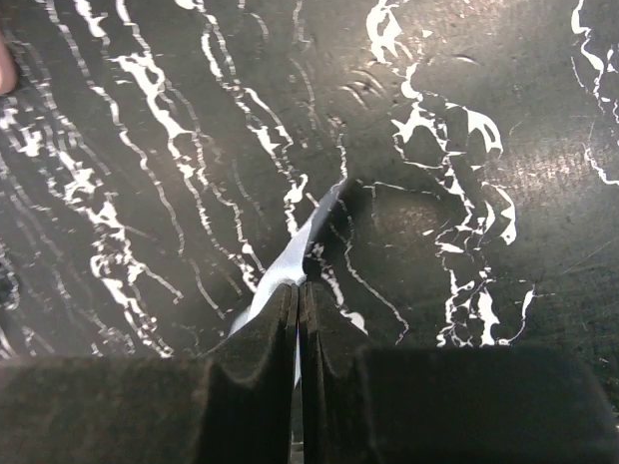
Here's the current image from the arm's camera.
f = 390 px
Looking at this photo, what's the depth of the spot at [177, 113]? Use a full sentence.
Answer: Along the camera's viewing axis, the spot at [177, 113] is 0.263 metres out.
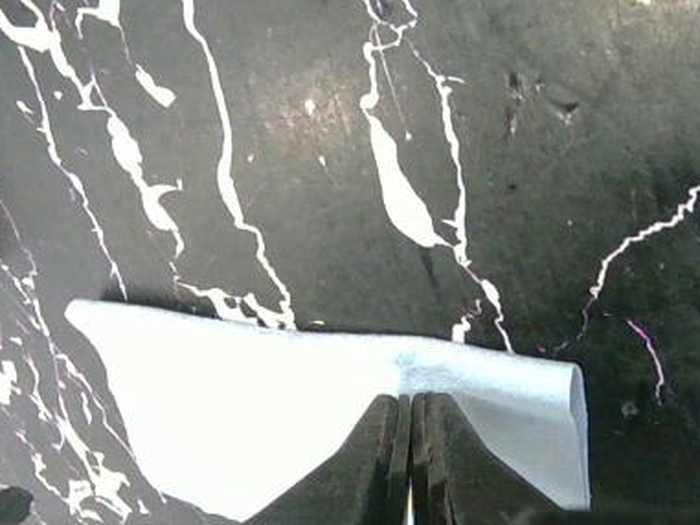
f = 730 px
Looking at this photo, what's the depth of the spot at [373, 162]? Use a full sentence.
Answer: Along the camera's viewing axis, the spot at [373, 162] is 0.144 metres out.
